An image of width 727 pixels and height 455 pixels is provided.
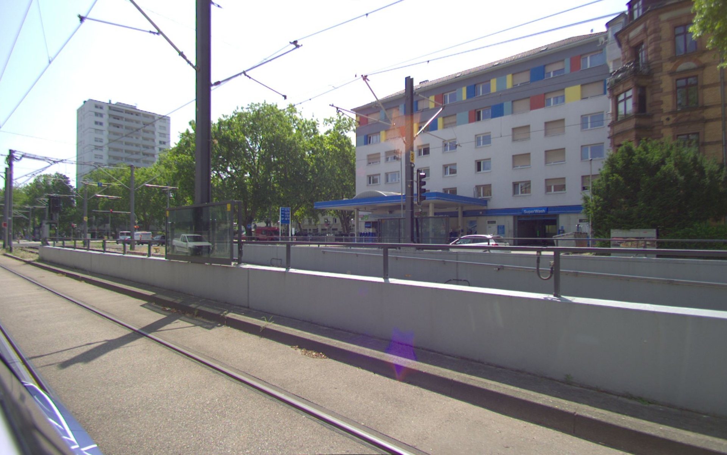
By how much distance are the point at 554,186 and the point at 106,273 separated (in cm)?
3773

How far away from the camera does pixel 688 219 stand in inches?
770

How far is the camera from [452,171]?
4507 centimetres

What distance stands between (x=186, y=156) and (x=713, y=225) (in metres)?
58.0

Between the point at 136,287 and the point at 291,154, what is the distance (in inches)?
1791

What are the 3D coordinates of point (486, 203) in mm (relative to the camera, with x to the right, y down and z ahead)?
(14145, -2472, 41448)

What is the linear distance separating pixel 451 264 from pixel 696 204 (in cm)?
1579

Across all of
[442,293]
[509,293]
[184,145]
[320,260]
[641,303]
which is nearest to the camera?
[641,303]

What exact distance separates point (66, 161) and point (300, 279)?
2262 centimetres

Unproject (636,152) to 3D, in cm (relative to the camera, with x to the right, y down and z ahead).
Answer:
(1521, -387, 2062)

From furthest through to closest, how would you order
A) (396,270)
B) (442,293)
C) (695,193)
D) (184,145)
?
(184,145)
(695,193)
(396,270)
(442,293)

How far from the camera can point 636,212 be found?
20292 mm

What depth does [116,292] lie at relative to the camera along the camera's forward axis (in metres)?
9.65

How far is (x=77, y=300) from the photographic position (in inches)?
336

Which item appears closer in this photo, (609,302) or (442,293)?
(609,302)

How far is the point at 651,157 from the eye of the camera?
20.2 metres

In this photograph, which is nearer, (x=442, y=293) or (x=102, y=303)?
(x=102, y=303)

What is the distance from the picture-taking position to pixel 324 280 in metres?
15.6

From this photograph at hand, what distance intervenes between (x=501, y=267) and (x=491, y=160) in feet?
106

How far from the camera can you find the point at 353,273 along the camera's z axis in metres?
15.7

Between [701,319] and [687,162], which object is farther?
[687,162]

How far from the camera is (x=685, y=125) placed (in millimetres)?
23747

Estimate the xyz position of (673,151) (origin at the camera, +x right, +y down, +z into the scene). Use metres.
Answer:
(17.91, -4.13, 21.41)
